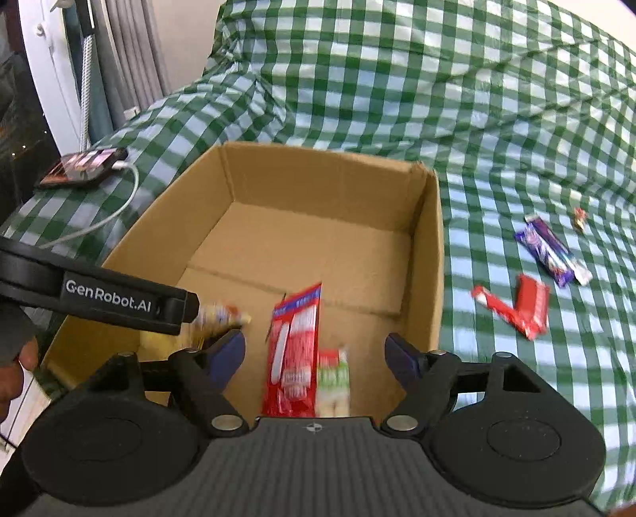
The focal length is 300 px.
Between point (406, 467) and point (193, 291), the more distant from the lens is point (193, 291).
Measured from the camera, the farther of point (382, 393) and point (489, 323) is point (489, 323).
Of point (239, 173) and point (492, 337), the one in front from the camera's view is point (492, 337).
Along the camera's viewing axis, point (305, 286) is 334 millimetres out.
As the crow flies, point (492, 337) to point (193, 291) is 360 millimetres.
